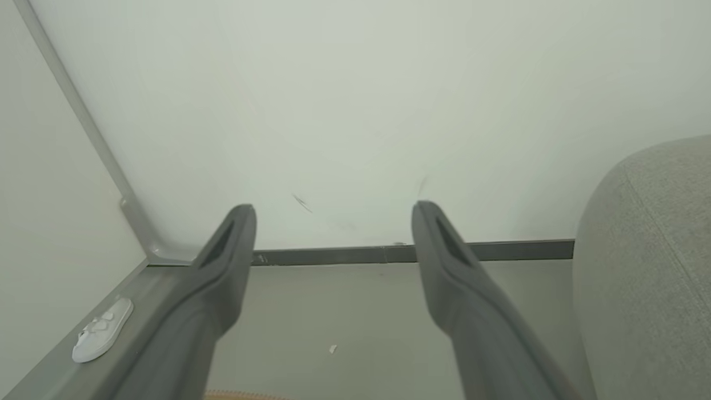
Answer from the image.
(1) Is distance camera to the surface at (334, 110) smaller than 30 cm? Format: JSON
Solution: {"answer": false}
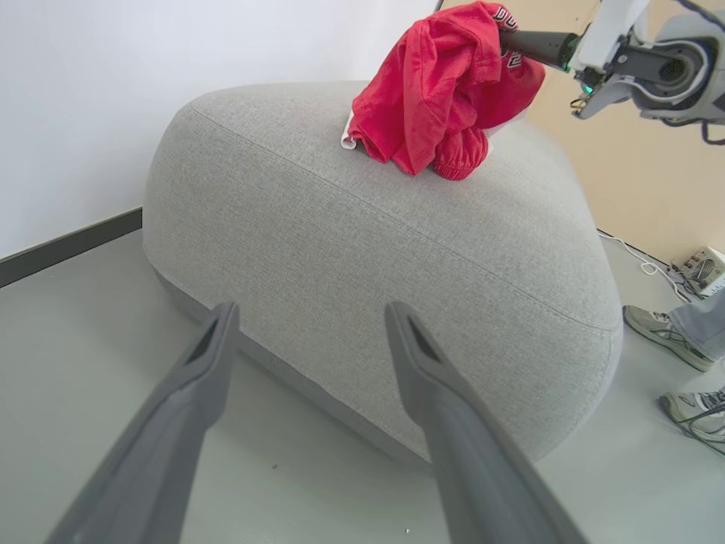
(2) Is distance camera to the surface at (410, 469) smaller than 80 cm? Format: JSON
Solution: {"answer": true}
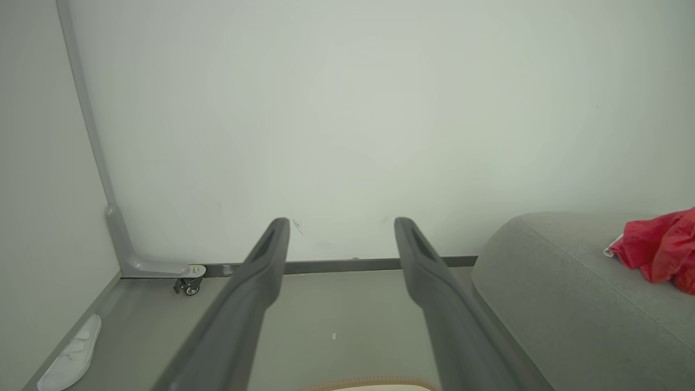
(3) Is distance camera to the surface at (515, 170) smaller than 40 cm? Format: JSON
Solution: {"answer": false}
